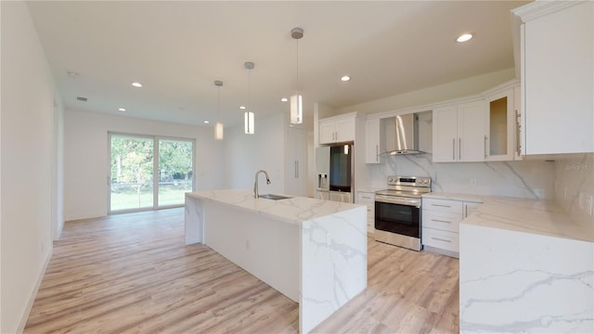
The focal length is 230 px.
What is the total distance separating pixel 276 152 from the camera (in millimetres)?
5957

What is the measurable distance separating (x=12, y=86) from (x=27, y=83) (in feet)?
1.80

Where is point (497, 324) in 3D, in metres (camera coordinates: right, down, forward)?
(1.40, 1.10, 1.57)

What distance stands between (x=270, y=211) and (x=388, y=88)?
3116 millimetres

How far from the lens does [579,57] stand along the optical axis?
1270 mm

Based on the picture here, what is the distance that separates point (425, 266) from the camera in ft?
9.52

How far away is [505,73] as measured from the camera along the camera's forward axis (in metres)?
3.19

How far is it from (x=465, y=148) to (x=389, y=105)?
158cm

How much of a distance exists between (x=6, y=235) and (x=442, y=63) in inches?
180

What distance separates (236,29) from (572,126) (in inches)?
103

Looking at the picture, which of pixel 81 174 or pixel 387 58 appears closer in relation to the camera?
pixel 387 58

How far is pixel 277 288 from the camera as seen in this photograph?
2.38 metres

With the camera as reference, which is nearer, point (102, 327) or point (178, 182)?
point (102, 327)

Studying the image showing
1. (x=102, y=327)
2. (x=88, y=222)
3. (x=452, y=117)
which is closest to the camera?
(x=102, y=327)

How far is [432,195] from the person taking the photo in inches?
132

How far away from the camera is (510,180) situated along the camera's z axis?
314 centimetres

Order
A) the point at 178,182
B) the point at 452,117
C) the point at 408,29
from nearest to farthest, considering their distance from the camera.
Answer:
the point at 408,29 < the point at 452,117 < the point at 178,182

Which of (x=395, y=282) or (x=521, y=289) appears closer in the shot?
(x=521, y=289)

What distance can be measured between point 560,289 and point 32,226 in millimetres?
4346

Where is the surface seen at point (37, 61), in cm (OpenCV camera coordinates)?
(-275, -112, 239)

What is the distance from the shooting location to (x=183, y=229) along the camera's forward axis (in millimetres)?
4699

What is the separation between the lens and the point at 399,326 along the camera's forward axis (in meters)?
1.83

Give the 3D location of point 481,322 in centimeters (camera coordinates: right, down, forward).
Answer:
(134, 113, 163)
